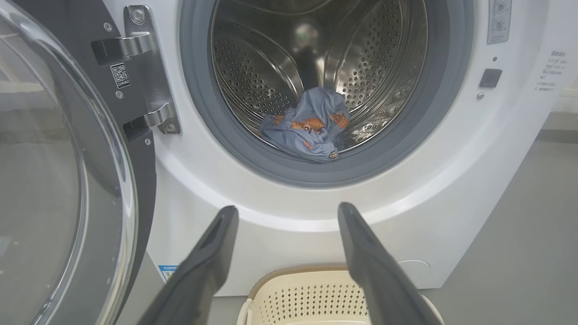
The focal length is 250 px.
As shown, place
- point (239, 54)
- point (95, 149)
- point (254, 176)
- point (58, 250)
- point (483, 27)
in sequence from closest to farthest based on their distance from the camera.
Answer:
point (95, 149) < point (58, 250) < point (483, 27) < point (254, 176) < point (239, 54)

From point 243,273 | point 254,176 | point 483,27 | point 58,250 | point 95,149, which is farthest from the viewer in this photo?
point 243,273

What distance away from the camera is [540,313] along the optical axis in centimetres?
46.5

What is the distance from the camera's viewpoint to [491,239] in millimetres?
628

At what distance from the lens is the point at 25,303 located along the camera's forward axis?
0.18 meters

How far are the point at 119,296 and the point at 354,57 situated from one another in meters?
0.62

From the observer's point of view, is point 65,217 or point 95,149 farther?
point 65,217

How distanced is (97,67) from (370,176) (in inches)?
13.15

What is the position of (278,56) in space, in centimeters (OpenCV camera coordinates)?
(-2.4, -24.8, 59.6)

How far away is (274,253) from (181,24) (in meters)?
0.35

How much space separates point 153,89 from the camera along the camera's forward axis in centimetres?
28.3

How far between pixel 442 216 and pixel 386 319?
0.40m

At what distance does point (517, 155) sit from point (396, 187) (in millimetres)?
166

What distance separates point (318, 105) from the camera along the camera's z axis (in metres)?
0.43

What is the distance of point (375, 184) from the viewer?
376 mm

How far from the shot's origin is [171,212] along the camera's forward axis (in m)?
0.37

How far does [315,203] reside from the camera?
0.39 meters

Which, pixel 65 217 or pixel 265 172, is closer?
pixel 65 217

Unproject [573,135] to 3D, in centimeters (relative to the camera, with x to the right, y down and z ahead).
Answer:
(131.0, -12.4, 108.2)

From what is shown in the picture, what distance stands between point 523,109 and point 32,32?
445 millimetres

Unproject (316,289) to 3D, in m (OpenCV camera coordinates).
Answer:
(0.048, 0.230, 0.454)

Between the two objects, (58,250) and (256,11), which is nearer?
(58,250)

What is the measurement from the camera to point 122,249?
0.17 meters
